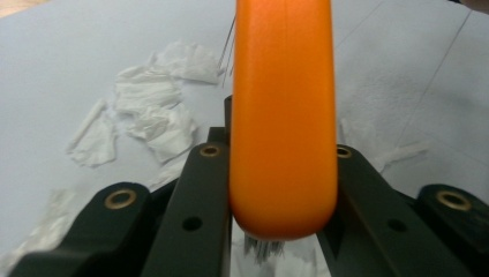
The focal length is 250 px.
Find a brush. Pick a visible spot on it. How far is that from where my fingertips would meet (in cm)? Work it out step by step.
Where the fingertips would meet: pixel (255, 127), depth ≈ 10.8 cm
Brush: pixel (283, 115), depth ≈ 6.4 cm
Forward = object depth − fingertip depth = 6.4 − 10.8 = -4.4 cm
Right of the fingertips ≈ 0.5 cm
Down from the fingertips ≈ -0.1 cm
Straight-line distance = √(forward² + right² + down²) = √((-4.4)² + 0.5² + (-0.1)²) = 4.4 cm
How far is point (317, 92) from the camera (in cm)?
6.6
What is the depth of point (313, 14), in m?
0.070
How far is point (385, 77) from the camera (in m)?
0.233
